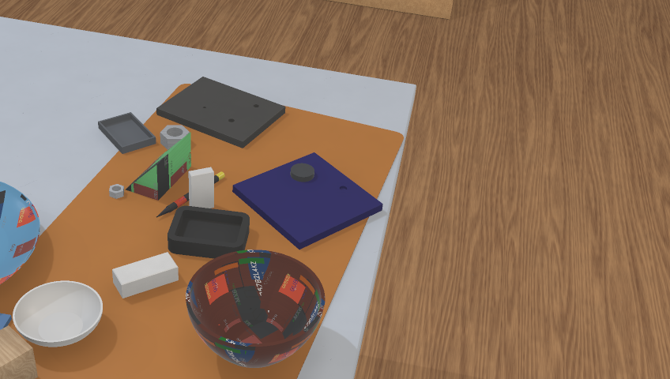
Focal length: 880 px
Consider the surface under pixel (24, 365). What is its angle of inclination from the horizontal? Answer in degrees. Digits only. 90
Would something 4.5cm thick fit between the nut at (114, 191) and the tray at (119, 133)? yes
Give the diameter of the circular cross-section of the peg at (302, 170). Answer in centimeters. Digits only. 2.9
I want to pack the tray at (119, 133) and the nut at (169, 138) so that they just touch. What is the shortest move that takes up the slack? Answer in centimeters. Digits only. 0.6
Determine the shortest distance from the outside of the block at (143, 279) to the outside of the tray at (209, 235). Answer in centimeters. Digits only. 2.0
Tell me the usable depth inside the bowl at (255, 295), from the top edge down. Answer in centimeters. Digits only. 6.3
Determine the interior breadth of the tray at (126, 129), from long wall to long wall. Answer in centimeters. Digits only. 4.2
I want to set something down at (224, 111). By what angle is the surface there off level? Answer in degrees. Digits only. 0
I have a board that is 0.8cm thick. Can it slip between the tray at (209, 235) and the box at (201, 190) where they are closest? yes
